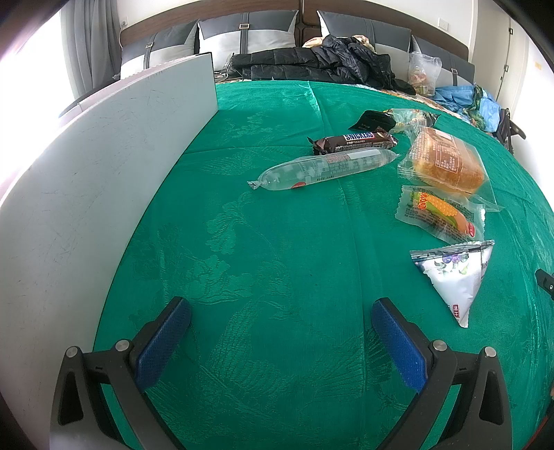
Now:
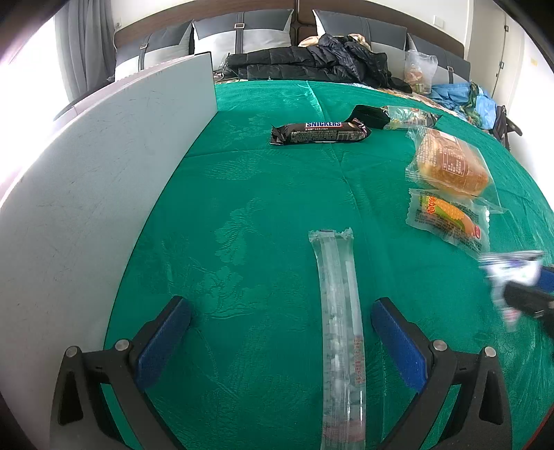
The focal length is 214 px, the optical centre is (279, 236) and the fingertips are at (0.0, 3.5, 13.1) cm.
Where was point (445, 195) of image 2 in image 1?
[439, 192]
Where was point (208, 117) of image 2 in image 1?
[209, 115]
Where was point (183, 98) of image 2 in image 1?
[184, 98]
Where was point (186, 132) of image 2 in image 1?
[186, 130]
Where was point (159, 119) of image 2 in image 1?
[160, 117]
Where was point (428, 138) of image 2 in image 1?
[422, 136]
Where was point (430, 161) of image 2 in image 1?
[423, 158]
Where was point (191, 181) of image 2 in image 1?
[188, 176]
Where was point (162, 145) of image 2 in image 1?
[162, 141]
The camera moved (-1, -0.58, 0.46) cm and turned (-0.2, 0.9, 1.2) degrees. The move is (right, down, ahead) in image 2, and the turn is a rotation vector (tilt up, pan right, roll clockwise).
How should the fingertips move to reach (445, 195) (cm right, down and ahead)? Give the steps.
Same point in image 1: (439, 192)
Lens distortion: too large to triangulate
Depth ≈ 14.9 cm
Right of the camera ≈ 15.1 cm
Down from the camera ≈ -3.8 cm
From the fingertips = (right, down, depth) - fingertips = (15.1, -3.8, 14.9) - (0.0, 3.5, 13.1) = (15.1, -7.3, 1.8) cm
Between the fingers? no
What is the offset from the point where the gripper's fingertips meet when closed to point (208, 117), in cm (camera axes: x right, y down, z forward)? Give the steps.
Same point in image 1: (209, 115)
Lens distortion: too large to triangulate
Depth ≈ 24.0 cm
Right of the camera ≈ -9.4 cm
Down from the camera ≈ -15.9 cm
From the fingertips = (right, down, depth) - fingertips = (-9.4, -15.9, 24.0) - (0.0, 3.5, 13.1) = (-9.4, -19.4, 10.9) cm
Between the fingers? no
